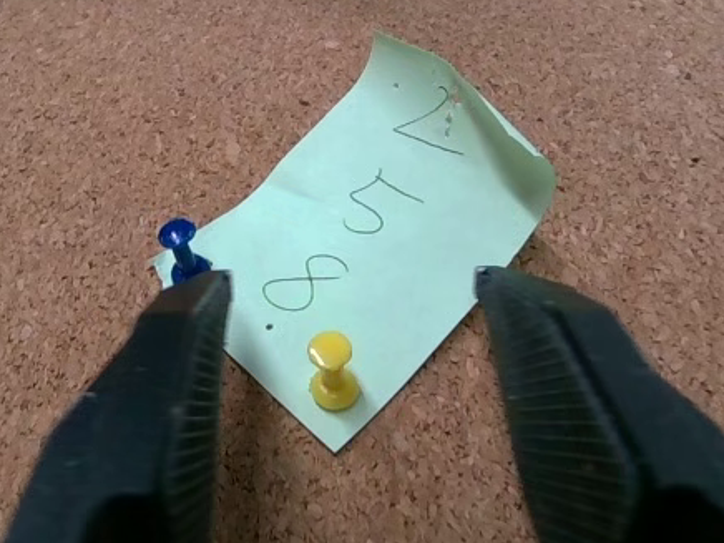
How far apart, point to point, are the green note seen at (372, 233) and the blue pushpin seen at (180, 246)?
3.8 centimeters

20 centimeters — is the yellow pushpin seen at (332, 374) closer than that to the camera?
yes

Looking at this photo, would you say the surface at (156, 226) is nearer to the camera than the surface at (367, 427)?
no

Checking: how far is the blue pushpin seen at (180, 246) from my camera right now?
11.4 centimeters

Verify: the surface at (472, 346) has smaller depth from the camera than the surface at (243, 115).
yes

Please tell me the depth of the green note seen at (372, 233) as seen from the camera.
13.1 centimeters

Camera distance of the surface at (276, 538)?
9.6 centimeters

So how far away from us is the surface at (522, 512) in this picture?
10.1 centimeters

